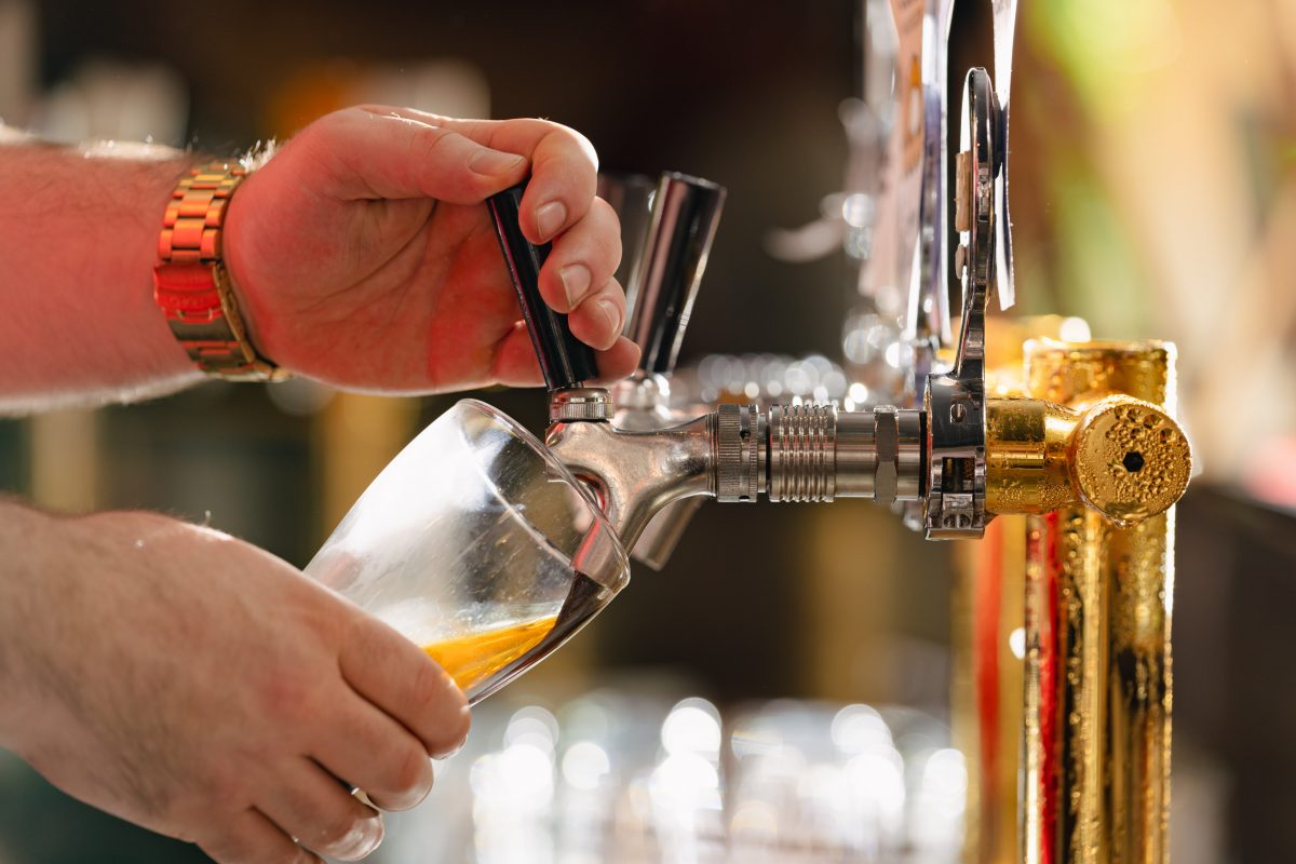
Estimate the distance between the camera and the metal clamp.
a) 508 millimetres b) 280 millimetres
a
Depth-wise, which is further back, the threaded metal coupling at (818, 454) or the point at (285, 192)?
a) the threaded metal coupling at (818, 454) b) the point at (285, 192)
b
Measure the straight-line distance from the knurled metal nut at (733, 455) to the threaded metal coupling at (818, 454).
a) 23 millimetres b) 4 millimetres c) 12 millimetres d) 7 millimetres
a
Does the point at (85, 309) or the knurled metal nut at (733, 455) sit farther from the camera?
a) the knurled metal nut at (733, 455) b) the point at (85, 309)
b
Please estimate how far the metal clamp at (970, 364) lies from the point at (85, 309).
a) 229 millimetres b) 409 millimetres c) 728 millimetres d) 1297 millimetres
b
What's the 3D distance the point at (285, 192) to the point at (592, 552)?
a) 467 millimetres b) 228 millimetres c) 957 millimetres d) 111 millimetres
b
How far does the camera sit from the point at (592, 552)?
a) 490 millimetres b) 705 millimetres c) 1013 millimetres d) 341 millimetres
a
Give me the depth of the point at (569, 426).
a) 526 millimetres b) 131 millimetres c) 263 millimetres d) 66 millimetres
a
